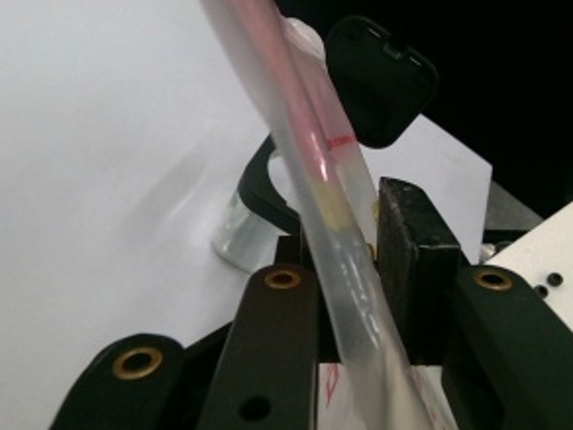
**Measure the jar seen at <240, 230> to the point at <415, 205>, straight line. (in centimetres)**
Approx. 19.4 cm

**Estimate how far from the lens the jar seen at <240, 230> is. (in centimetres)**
Approx. 27.5 cm

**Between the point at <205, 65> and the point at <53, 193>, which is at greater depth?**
The point at <205, 65>

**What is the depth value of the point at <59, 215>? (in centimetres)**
Approx. 27.8 cm

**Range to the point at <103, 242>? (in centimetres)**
Approx. 27.9 cm

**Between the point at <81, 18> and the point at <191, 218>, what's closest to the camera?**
The point at <191, 218>

